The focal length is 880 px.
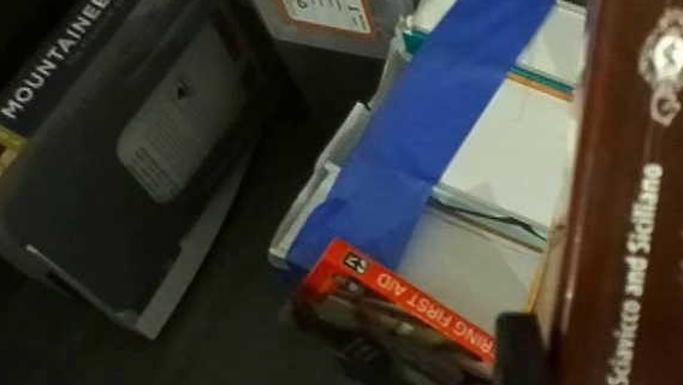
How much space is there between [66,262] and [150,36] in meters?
0.152

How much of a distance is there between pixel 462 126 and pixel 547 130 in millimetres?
41

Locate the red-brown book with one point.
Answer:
(660,137)

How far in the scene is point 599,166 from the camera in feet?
0.486

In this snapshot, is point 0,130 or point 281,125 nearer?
point 0,130

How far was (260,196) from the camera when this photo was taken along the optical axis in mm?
702

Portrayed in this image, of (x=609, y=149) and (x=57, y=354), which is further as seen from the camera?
(x=57, y=354)

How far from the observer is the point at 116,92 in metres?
0.574

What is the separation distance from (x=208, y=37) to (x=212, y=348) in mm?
219

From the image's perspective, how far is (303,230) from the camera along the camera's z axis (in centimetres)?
41.9

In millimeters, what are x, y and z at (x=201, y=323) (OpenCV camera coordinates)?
(-102, 97, 664)

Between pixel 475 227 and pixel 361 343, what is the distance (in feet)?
0.268

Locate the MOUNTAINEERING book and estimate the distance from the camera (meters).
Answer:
(95,119), 0.567 meters

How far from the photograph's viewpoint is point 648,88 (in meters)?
0.145

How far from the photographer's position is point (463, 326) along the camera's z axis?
37.8 cm

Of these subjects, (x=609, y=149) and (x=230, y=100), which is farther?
(x=230, y=100)

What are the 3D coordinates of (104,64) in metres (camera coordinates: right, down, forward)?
(-0.143, -0.077, 0.575)

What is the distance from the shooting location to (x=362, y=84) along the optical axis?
1.940ft

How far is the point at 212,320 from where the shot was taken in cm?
66.3
